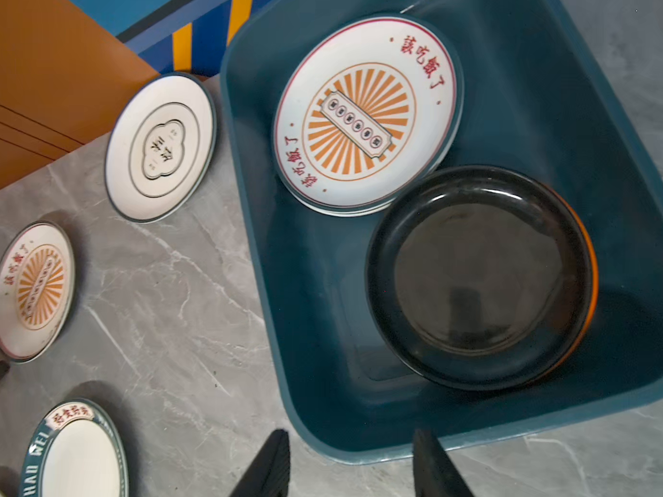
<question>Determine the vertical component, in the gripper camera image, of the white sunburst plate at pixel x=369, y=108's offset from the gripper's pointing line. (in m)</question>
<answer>0.074 m up relative to the gripper axis.</answer>
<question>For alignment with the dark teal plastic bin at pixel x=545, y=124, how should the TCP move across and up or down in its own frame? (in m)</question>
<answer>It's 0.147 m right and 0.066 m up.</answer>
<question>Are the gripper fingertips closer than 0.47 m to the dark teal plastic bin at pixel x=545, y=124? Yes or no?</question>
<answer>Yes</answer>
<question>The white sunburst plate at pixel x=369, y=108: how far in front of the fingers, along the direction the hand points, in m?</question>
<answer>0.264 m ahead.</answer>
